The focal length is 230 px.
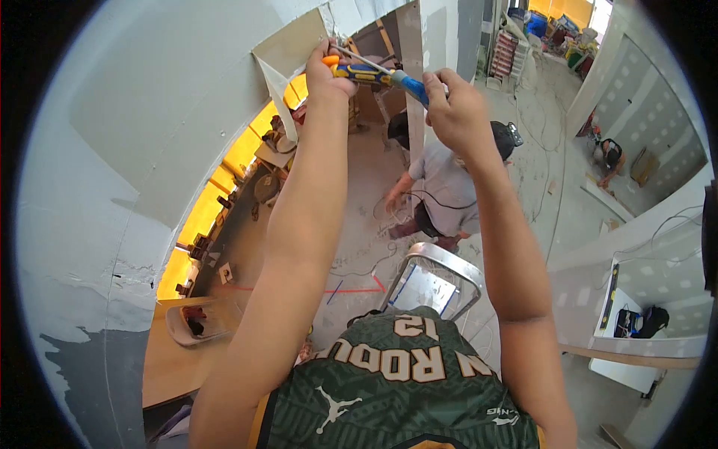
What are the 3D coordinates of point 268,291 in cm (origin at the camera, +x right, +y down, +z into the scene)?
(-11.6, 6.0, 23.7)

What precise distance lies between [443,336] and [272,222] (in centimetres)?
31.9

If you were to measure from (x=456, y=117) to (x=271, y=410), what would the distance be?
0.339 m

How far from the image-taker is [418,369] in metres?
0.257

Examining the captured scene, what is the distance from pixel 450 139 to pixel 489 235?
12.8cm

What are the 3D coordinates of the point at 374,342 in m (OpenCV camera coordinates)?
(0.006, 0.156, 0.317)

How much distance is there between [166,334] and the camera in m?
1.671

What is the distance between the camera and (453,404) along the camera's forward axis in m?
0.177

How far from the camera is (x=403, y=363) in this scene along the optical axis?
0.272 metres

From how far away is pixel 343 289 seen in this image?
2.514 metres

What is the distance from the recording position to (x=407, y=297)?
1.118 m

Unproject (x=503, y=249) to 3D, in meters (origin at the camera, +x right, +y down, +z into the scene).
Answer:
(0.163, 0.014, 0.249)

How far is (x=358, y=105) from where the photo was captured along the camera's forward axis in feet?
9.841

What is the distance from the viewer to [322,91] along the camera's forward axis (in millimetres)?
278

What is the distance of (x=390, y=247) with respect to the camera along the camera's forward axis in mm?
2542
